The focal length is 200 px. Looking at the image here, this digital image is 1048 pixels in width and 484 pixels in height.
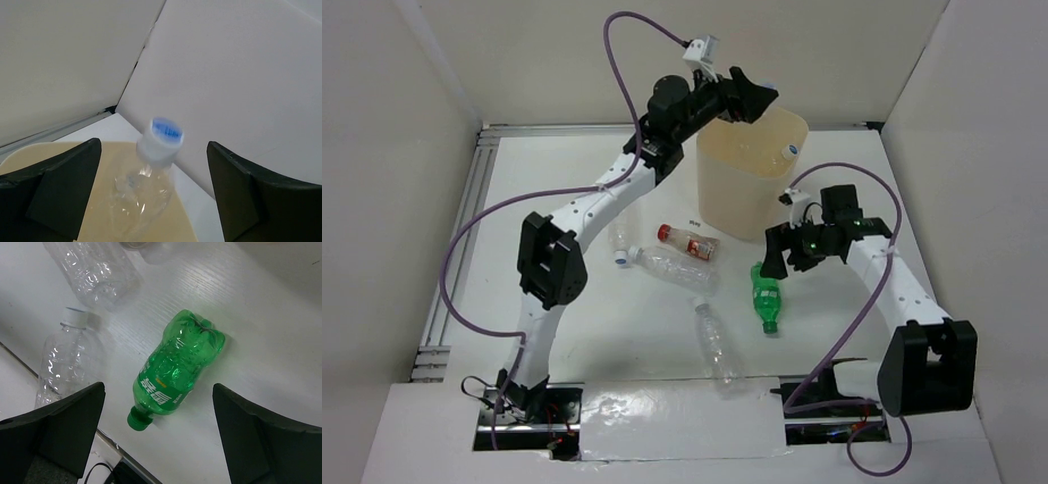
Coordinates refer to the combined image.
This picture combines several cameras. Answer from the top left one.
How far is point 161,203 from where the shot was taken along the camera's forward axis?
285 mm

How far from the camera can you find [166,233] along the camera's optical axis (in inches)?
10.58

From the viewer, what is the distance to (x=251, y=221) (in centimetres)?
7.7

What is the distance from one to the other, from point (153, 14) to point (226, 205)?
1.950ft

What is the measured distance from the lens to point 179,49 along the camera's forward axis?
1.954 feet

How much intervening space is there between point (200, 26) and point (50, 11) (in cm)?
36.9

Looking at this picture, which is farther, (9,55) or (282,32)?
(282,32)

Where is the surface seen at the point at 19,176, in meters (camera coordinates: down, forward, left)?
(0.021, 0.077, 0.055)

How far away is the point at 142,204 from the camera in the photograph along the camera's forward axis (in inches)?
12.30

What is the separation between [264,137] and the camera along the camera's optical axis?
544 millimetres

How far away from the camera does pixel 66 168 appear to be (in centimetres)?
9.8

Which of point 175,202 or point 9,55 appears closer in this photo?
point 175,202

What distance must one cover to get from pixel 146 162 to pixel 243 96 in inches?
14.39

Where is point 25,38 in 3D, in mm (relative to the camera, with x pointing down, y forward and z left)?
(-147, 343, 237)

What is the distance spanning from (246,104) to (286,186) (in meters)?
0.522

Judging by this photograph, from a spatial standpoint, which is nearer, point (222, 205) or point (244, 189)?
point (244, 189)

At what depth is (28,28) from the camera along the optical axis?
0.333 m
